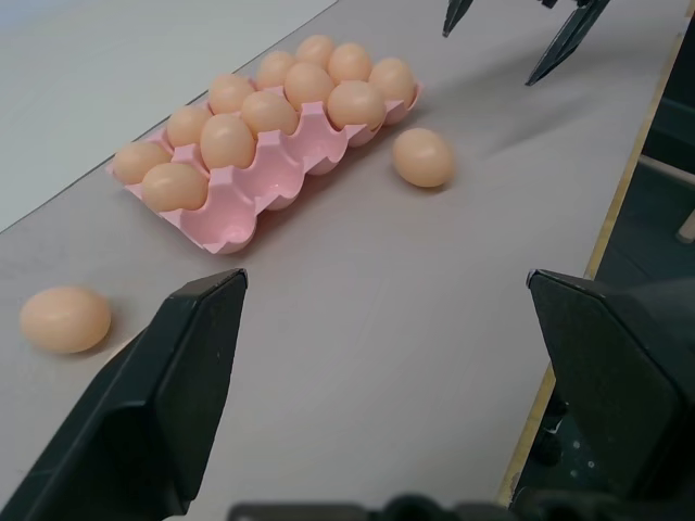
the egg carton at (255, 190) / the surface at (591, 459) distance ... 258 mm
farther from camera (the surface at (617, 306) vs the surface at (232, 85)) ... The surface at (232, 85)
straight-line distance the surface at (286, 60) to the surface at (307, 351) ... 252 mm
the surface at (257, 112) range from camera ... 309 mm
